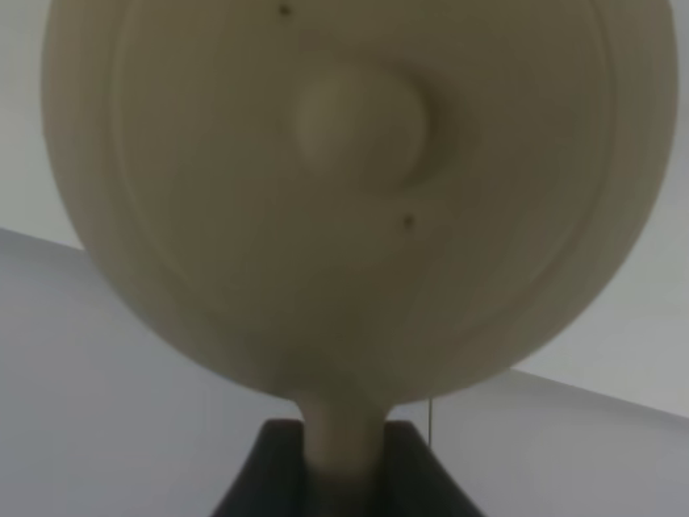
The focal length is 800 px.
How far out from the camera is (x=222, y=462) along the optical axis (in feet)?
1.476

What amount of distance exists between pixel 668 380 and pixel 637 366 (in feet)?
0.082

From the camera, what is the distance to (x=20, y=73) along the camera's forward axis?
276mm

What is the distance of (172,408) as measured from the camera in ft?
1.403

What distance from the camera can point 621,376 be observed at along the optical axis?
0.442 metres

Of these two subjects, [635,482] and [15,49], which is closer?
[15,49]

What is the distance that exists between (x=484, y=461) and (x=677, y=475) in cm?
12.9

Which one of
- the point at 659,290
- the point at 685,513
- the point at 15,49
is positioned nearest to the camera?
the point at 15,49

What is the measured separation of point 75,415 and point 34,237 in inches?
3.92

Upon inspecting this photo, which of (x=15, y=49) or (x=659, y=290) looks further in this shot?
(x=659, y=290)

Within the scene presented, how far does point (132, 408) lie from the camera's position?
41.9 cm

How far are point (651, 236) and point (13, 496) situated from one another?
32.7 cm

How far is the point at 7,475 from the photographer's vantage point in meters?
0.401

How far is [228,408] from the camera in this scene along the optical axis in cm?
43.8

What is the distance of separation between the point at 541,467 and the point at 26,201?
0.997 ft

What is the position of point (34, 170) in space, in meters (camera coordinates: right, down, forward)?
(-0.126, -0.036, 0.322)

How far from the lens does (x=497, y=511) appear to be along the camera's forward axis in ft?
1.462

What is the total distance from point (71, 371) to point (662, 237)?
28.2cm

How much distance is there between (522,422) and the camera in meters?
0.448

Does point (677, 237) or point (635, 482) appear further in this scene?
point (635, 482)

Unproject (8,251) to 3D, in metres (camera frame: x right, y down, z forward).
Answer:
(-0.155, -0.003, 0.366)

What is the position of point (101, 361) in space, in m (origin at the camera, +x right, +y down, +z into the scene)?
(-0.123, 0.052, 0.403)

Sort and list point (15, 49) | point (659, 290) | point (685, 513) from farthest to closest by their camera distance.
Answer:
point (685, 513), point (659, 290), point (15, 49)
